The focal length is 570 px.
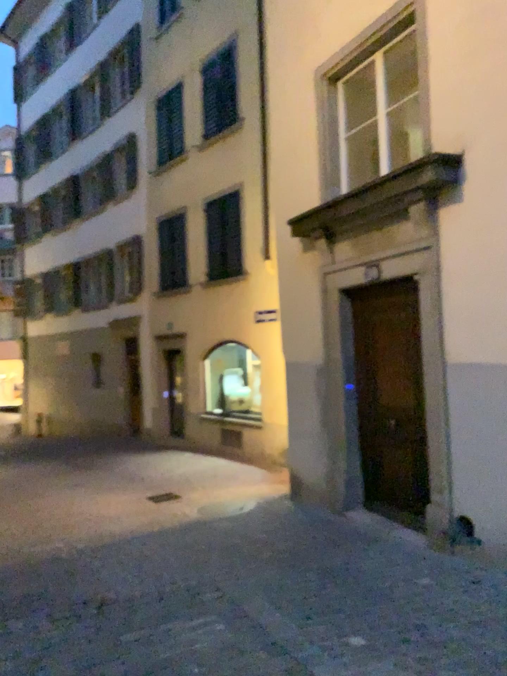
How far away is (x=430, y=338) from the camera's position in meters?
4.69

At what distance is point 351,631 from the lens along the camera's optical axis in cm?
321

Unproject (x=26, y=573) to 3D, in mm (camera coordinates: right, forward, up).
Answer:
(-1820, 4562, -1952)

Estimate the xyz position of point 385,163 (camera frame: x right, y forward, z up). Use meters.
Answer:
(1.17, 4.97, 1.46)

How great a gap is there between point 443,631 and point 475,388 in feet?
5.76

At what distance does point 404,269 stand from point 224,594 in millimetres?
2993

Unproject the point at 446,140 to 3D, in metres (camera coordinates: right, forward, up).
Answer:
(1.54, 4.49, 1.51)

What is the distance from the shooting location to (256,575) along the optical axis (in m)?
4.20

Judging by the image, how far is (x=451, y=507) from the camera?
177 inches

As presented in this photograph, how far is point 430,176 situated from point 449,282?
0.83 m

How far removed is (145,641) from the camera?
3.26m

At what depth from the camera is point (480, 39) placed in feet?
13.5

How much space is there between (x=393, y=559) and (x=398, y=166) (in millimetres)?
3237

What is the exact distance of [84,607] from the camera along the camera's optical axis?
3812 millimetres

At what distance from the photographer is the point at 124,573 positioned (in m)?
4.43

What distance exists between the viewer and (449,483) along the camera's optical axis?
14.9 feet
